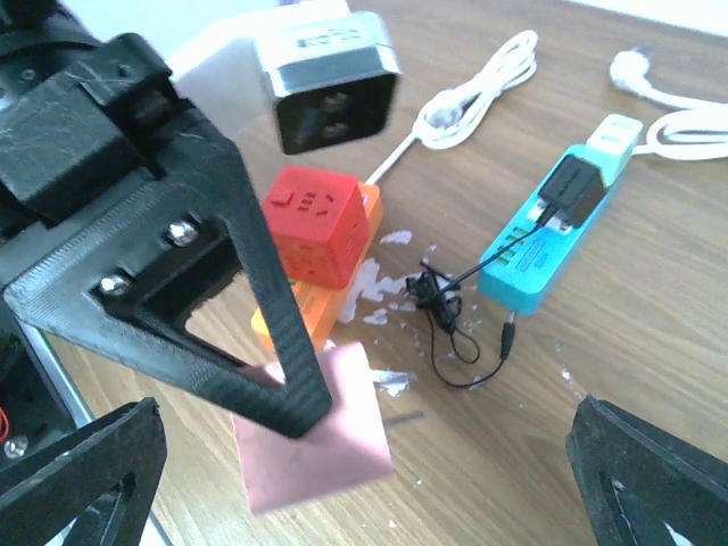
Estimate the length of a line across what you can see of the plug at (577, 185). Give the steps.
True size ≈ 3.5 cm
Edges: (559, 211), (592, 164)
Apparent size = √((592 - 559)² + (211 - 164)²) = 57 px
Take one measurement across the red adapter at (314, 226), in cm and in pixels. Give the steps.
True size ≈ 8.1 cm
Edges: (305, 282), (324, 171)
Apparent size = √((324 - 305)² + (282 - 171)²) = 113 px
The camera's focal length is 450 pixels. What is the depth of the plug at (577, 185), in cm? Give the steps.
Depth = focal length × true size / apparent size = 450 × 3.5 / 57 = 27.6 cm
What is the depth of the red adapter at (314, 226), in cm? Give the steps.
Depth = focal length × true size / apparent size = 450 × 8.1 / 113 = 32.3 cm
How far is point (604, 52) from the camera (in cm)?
49.7
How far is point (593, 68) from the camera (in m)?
0.48
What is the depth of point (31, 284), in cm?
10.2
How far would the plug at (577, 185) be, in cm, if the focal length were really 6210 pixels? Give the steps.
Depth = focal length × true size / apparent size = 6210 × 3.5 / 57 = 381.3 cm
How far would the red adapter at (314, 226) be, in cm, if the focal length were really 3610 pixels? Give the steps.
Depth = focal length × true size / apparent size = 3610 × 8.1 / 113 = 258.8 cm
